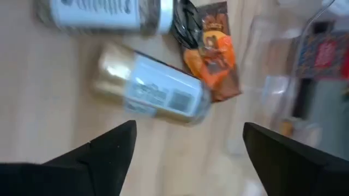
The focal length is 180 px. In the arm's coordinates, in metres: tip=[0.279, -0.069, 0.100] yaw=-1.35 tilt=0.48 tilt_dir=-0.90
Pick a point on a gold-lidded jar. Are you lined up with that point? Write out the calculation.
Gold-lidded jar: pixel (150, 95)
Where the gripper would land: (157, 109)
Gap right in the picture ~ -0.008 m
Gap up in the picture ~ 0.014 m
Picture right, in the arm's axes = (cos(yaw), sin(yaw)) = (cos(-1.35), sin(-1.35)) = (0.219, -0.976)
Picture up, in the arm's axes = (-sin(yaw), cos(yaw)) = (0.976, 0.219)
Move = gap right * picture right + gap up * picture up = -0.008 * (0.219, -0.976) + 0.014 * (0.976, 0.219) = (0.012, 0.011) m
New position = tip + move = (0.279, -0.069) + (0.012, 0.011) = (0.291, -0.058) m
Distance to move = sqrt(0.012**2 + 0.011**2) = 0.016 m
Lined up (within 0.02 m)? 0.016 < 0.02, so yes
